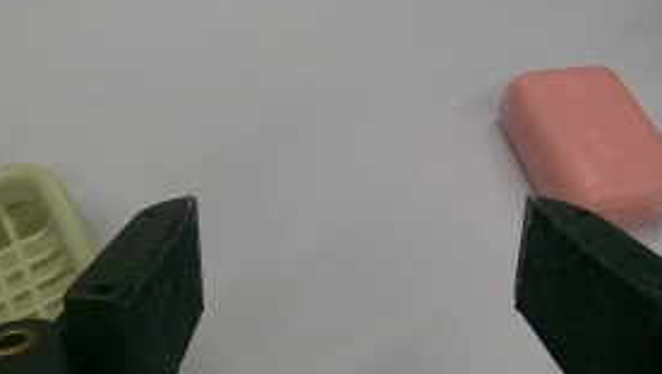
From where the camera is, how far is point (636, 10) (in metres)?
0.32

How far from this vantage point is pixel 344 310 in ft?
0.66

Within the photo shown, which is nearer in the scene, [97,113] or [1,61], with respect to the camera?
[97,113]

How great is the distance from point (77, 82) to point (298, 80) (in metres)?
0.12

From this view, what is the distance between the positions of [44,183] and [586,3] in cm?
31.4

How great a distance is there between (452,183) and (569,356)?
15.6 cm

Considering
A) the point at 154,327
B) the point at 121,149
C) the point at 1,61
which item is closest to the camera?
the point at 154,327

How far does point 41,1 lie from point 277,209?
213 mm

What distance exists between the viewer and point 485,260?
21.6 cm

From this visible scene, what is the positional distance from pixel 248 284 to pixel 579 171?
14.0cm

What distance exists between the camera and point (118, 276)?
0.07m

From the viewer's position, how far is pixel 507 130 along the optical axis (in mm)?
250

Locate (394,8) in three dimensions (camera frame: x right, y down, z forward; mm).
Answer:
(37, -106, 316)

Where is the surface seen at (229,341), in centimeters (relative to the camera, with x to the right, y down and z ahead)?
(-3.8, 5.8, 19.1)

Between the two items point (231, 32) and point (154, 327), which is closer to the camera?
point (154, 327)

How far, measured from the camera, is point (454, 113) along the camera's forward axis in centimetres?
26.5

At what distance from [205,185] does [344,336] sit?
0.09m

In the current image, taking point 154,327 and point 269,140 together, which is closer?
point 154,327

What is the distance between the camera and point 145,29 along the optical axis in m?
0.30

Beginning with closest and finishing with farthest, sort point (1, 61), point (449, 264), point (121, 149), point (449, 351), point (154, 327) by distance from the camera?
point (154, 327) → point (449, 351) → point (449, 264) → point (121, 149) → point (1, 61)

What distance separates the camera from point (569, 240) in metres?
0.09

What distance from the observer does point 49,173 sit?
194 mm

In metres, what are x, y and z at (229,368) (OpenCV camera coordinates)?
(-0.037, 0.066, 0.185)
